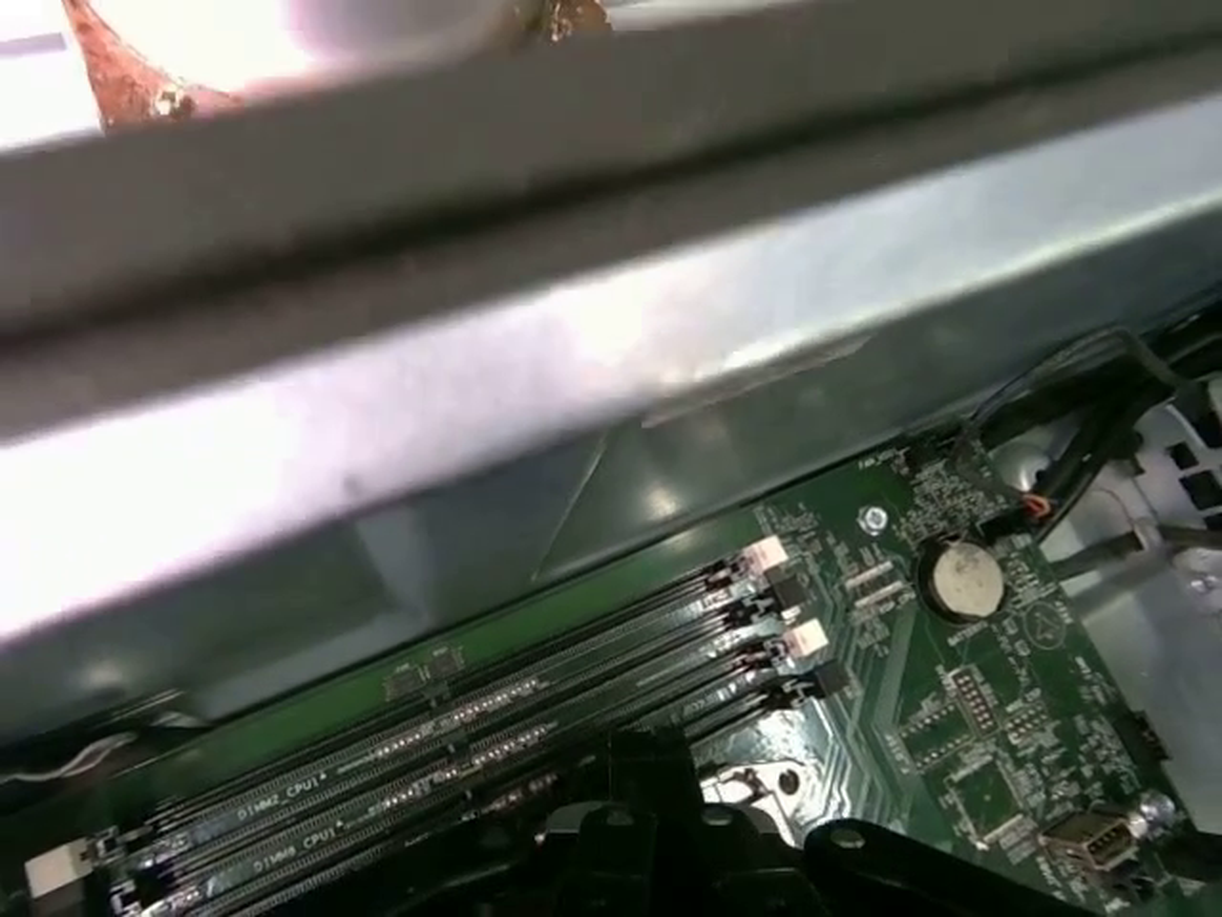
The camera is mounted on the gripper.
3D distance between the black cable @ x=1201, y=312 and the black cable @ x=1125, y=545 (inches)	3.0
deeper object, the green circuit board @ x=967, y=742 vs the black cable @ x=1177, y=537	black cable
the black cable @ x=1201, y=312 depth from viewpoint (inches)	9.1
